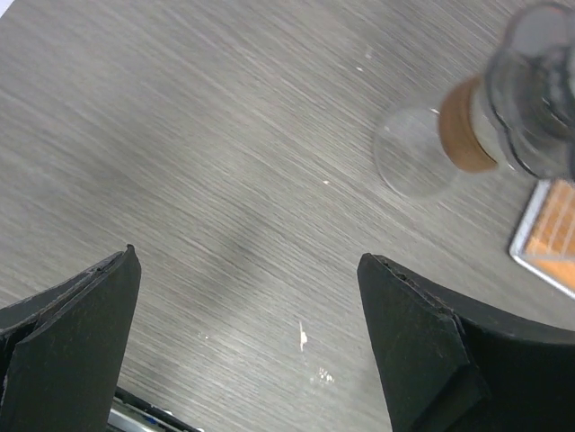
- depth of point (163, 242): 29 centimeters
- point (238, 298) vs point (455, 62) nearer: point (238, 298)
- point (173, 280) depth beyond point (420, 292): 18 centimeters
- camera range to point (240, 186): 30 centimeters
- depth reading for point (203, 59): 30 centimeters
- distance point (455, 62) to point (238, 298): 28 centimeters
